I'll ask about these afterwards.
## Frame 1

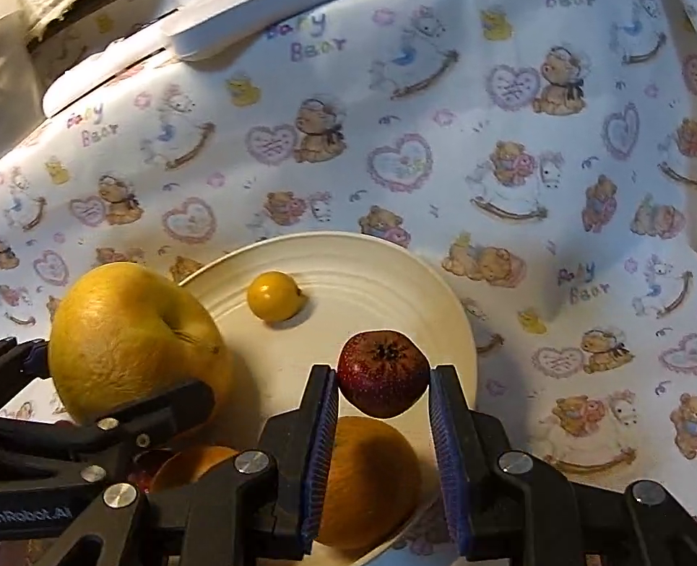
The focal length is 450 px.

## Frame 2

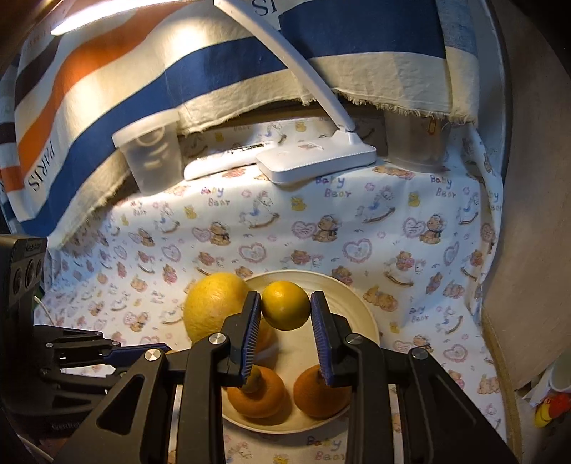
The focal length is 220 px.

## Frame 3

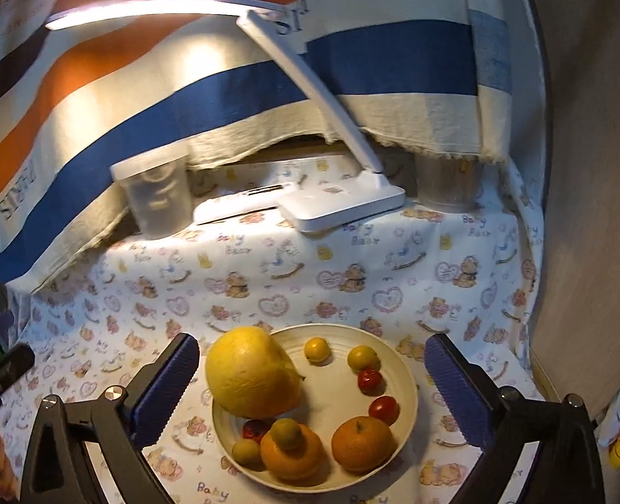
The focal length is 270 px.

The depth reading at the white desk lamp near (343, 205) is 258mm.
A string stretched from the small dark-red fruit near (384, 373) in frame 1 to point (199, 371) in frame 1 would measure 90mm.
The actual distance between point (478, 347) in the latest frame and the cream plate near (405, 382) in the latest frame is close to 139mm.
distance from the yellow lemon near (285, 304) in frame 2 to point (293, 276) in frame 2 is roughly 158mm
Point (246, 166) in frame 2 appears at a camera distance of 276mm.
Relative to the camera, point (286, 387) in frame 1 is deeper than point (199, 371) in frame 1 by 37mm.
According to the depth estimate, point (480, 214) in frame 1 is 234mm from the camera.
